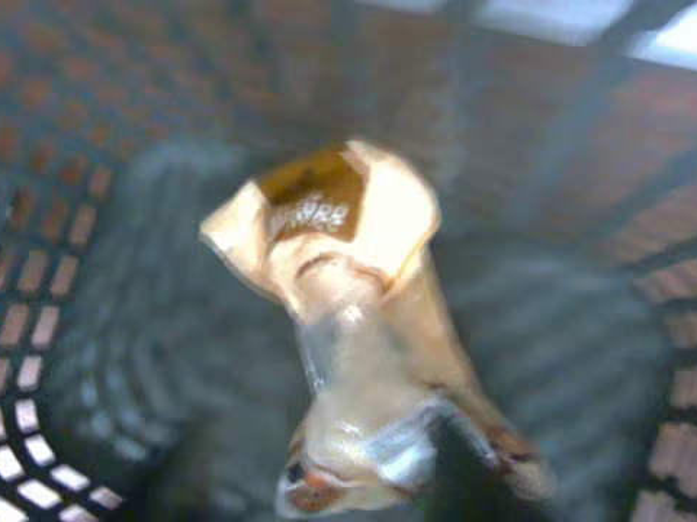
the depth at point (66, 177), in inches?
11.4
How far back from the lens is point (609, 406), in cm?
26.4
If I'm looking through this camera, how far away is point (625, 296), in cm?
26.4
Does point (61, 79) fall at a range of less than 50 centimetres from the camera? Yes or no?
Yes
